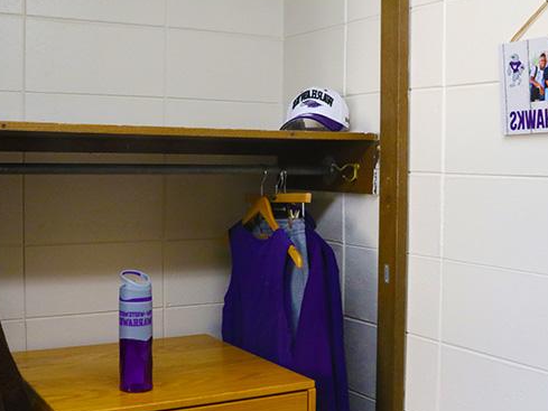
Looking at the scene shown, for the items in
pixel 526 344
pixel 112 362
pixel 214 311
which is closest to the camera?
pixel 526 344

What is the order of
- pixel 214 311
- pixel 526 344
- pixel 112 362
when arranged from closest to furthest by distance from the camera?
pixel 526 344 < pixel 112 362 < pixel 214 311

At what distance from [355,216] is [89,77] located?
30.8 inches

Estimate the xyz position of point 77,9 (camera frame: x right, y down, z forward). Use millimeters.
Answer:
(-506, -506, 2185)

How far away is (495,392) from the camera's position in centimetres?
171

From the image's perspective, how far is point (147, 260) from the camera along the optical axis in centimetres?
230

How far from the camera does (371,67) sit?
2076mm

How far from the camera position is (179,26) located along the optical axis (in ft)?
7.57

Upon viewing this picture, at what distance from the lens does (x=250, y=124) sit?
242cm

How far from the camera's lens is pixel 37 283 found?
2170 millimetres

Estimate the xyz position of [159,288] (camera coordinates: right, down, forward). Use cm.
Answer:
(-31, 23, 232)

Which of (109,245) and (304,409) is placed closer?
(304,409)

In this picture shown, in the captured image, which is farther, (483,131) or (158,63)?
(158,63)

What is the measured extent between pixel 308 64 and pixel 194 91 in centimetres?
33

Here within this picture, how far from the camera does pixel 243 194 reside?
7.97 ft

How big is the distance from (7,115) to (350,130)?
0.86 m

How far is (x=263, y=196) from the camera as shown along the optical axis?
215 centimetres

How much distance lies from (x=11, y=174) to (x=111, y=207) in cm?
33

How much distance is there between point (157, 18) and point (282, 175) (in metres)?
0.55

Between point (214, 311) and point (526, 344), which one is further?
point (214, 311)

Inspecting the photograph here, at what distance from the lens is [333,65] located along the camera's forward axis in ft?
7.32

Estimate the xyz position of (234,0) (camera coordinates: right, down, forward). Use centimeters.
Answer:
(-11, -58, 238)

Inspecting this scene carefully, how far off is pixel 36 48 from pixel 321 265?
91 centimetres
